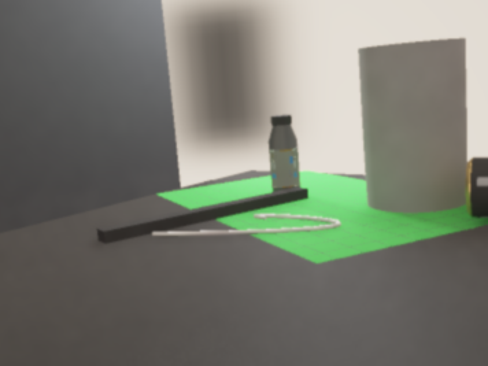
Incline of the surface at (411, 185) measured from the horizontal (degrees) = 89 degrees
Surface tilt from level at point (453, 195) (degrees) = 89 degrees
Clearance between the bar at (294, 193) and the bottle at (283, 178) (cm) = 0.6 cm
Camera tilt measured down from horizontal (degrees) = 9 degrees
